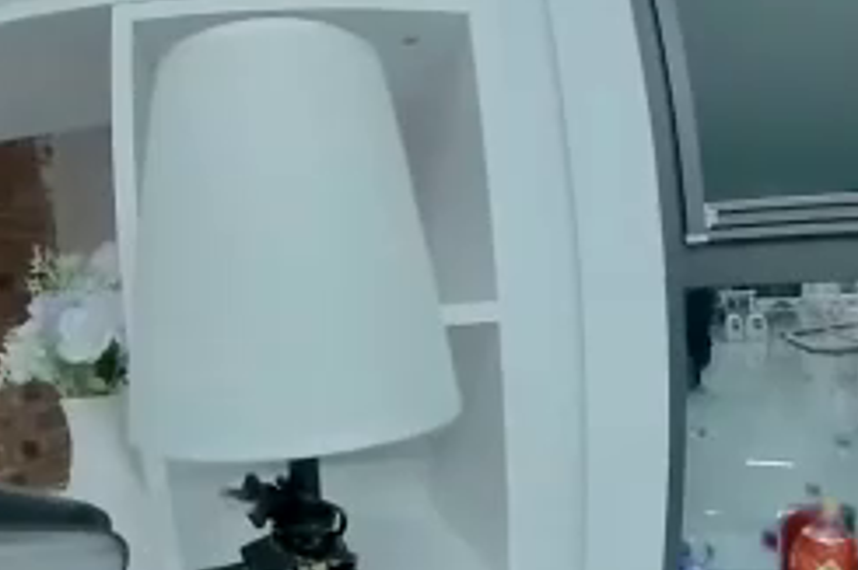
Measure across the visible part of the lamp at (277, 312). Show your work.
Actual span ≈ 12.3 cm
Edge pixels: (134, 312), (439, 312)
Apparent span = 439 − 134 = 305 px
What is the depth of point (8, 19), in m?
0.307
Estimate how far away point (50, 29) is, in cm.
33.2
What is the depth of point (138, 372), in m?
0.202
